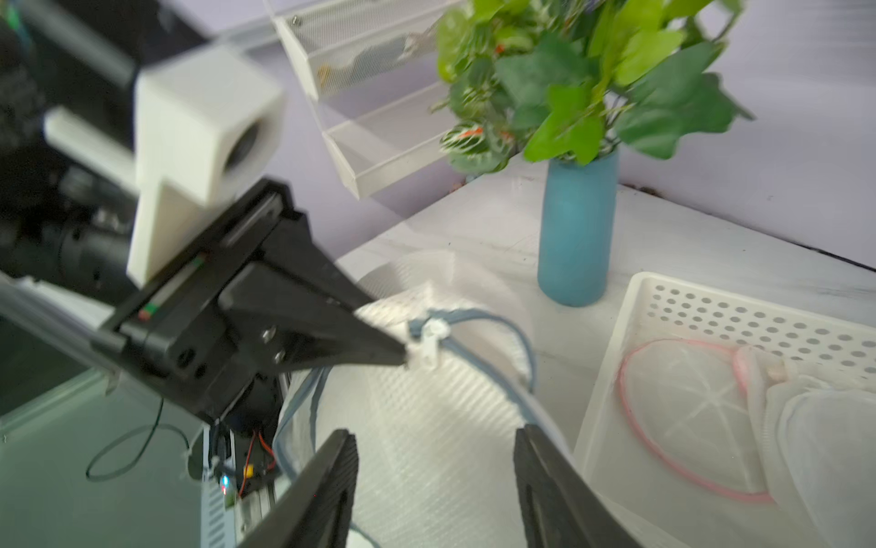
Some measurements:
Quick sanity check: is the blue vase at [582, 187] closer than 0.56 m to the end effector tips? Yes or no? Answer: Yes.
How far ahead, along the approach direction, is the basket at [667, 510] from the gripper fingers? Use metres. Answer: About 0.104 m.
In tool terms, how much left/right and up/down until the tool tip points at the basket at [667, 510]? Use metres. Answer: 0.221 m right, then 0.235 m down.
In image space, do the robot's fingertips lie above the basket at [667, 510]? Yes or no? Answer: Yes.
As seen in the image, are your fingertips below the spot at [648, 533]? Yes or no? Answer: No.
